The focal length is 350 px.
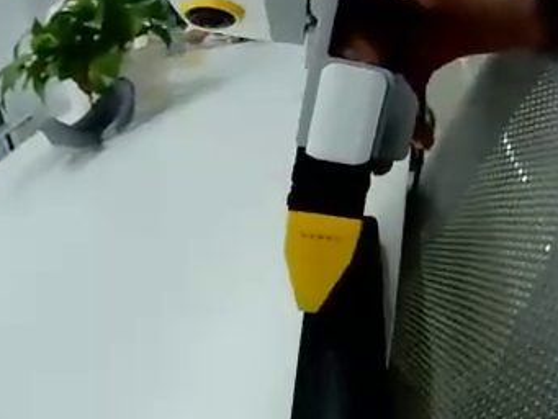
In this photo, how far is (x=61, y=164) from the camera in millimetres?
501

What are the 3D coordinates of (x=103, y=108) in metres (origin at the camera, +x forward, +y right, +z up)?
(0.536, -0.310, 0.184)

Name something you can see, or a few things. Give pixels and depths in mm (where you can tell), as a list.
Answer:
- potted green plant (95,18)
- slim black remote (341,370)
- white table (79,319): 197 mm

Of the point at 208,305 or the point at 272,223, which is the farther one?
the point at 272,223

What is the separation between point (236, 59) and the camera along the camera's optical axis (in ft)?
3.00

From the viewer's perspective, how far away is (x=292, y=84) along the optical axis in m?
0.56

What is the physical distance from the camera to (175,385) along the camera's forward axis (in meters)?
0.15

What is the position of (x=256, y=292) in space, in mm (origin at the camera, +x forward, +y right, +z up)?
(187, -13, -45)

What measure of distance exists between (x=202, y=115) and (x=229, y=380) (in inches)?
16.61

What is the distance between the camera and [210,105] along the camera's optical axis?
532 millimetres

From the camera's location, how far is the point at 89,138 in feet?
1.51

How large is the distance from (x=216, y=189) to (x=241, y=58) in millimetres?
758

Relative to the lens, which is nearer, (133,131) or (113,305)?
(113,305)

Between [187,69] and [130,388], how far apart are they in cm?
66.1

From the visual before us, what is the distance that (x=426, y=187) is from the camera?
0.21 metres

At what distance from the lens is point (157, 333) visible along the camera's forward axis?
0.18 meters

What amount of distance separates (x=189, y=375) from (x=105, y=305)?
90mm

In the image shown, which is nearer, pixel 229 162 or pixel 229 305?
pixel 229 305
